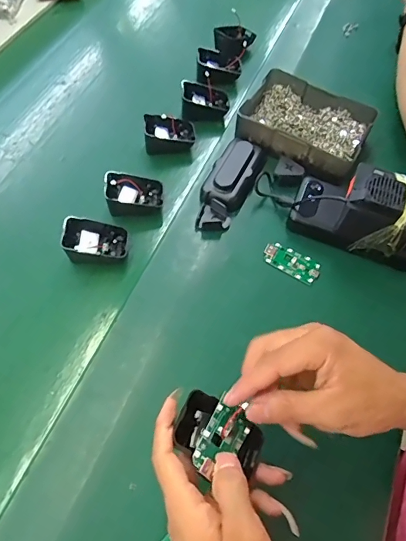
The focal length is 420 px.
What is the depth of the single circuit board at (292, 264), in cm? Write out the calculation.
Opposite edges: (264, 249), (319, 276)
Physical span ≈ 6.9 cm
Apparent span = √((319 − 264)² + (276 − 249)²) = 61 px
Depth = focal length × physical span / apparent span = 420 × 6.9 / 61 = 47.5 cm
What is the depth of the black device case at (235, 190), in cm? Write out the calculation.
Opposite edges: (252, 143), (201, 231)
Physical span ≈ 12.5 cm
Apparent span = √((252 − 201)² + (231 − 143)²) = 102 px
Depth = focal length × physical span / apparent span = 420 × 12.5 / 102 = 51.5 cm
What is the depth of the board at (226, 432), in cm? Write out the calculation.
Opposite edges: (248, 403), (201, 475)
Physical span ≈ 6.2 cm
Apparent span = √((248 − 201)² + (475 − 403)²) = 86 px
Depth = focal length × physical span / apparent span = 420 × 6.2 / 86 = 30.3 cm
